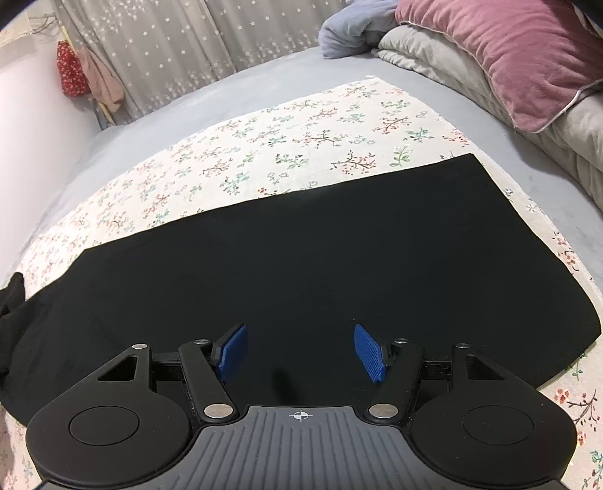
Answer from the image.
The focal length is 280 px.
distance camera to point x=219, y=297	23 cm
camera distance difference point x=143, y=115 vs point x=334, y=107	134 cm
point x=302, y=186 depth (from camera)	30 cm
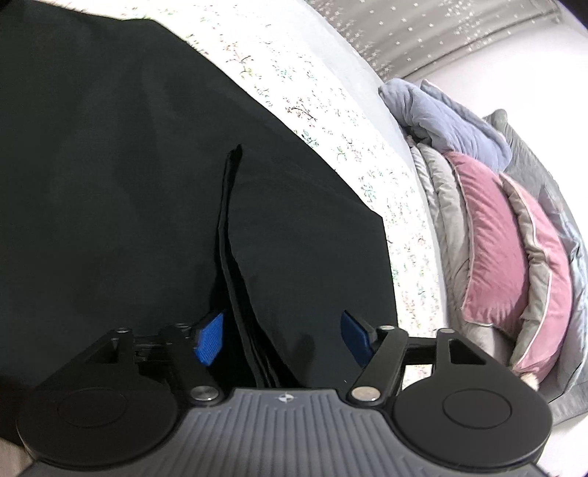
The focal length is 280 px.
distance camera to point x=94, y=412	5 cm
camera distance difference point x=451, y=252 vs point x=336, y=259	36 cm
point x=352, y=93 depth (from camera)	52 cm
